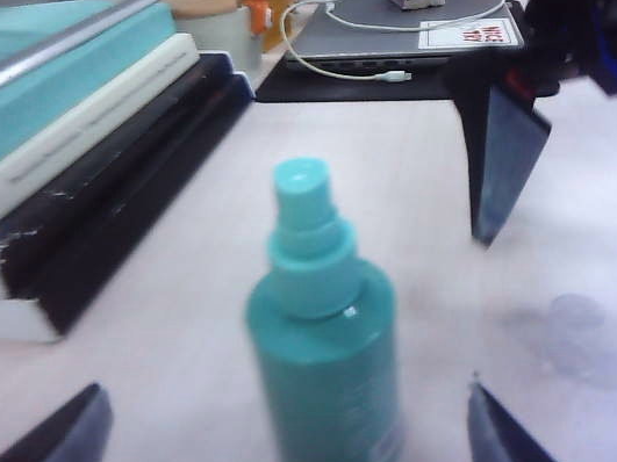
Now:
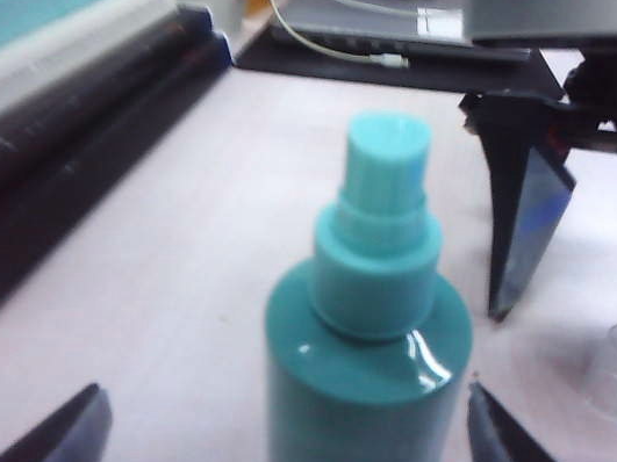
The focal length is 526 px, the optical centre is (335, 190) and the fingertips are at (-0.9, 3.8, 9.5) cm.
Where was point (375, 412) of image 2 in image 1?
[323, 369]
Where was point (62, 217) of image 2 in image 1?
[116, 249]
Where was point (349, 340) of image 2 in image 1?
[300, 321]
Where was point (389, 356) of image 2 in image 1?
[330, 328]
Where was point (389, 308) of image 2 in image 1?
[322, 294]
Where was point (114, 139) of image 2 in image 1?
[153, 180]
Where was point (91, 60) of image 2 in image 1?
[129, 118]
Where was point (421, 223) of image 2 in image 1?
[338, 228]
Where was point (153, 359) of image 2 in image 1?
[191, 358]
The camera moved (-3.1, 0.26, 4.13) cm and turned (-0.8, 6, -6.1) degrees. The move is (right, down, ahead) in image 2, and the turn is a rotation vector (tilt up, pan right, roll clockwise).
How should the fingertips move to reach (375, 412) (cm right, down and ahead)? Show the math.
In image 1: (323, 369)
Lens distortion: small
With the camera's turn undone = (323, 369) rotated by (0.8, -6, 6.1) degrees = (249, 357)
Shift in x = 249 − 375 = -126 px
Pixels from centre = 249 − 335 = -86 px
Depth = (focal length × move right − pixels from centre × move ahead) / shift = (526 × (-3.1) − (-86) × 4.13) / (-126) = (-1630.6 − (-355.18)) / (-126) = -1275.42 / (-126) = 10.1 cm
Right of the camera = (x − centre x) × depth / focal length = (375 − 335) × 10.1 / 526 = 0.8 cm
Down from the camera = (y − centre y) × depth / focal length = (412 − 190) × 10.1 / 526 = 4.3 cm
Offset = (right, down, depth) − fingertips = (0.8, 4.3, 10.1) − (-0.9, 3.8, 9.5) = (1.7, 0.5, 0.6) cm
Would the fingertips close on that exact spot? yes
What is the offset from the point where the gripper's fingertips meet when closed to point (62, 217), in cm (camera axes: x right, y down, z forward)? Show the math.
In image 1: (116, 249)
Lens distortion: small
With the camera's turn undone = (116, 249) rotated by (0.8, -6, 6.1) degrees = (44, 217)
Shift in x = 44 − 62 = -18 px
Pixels from centre = 44 − 335 = -291 px
Depth = (focal length × move right − pixels from centre × move ahead) / shift = (526 × (-3.1) − (-291) × 4.13) / (-18) = (-1630.6 − (-1201.83)) / (-18) = -428.77 / (-18) = 23.8 cm
Right of the camera = (x − centre x) × depth / focal length = (62 − 335) × 23.8 / 526 = -12.4 cm
Down from the camera = (y − centre y) × depth / focal length = (217 − 190) × 23.8 / 526 = 1.2 cm
Offset = (right, down, depth) − fingertips = (-12.4, 1.2, 23.8) − (-0.9, 3.8, 9.5) = (-11.5, -2.6, 14.3) cm
Would the fingertips close on that exact spot? no
